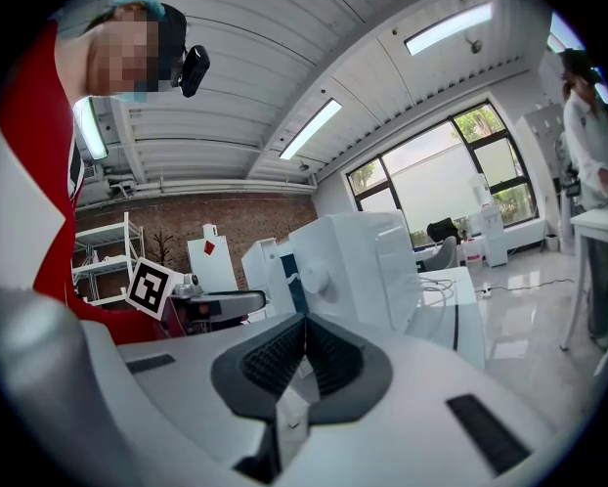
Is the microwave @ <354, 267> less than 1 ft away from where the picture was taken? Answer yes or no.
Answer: yes
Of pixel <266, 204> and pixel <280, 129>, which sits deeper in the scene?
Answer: pixel <266, 204>
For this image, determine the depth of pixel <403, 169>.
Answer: around 8 ft
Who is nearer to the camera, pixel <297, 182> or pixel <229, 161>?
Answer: pixel <229, 161>
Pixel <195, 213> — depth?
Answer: around 7 ft
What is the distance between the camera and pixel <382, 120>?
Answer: around 7 ft
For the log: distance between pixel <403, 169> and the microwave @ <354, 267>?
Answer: around 11 ft
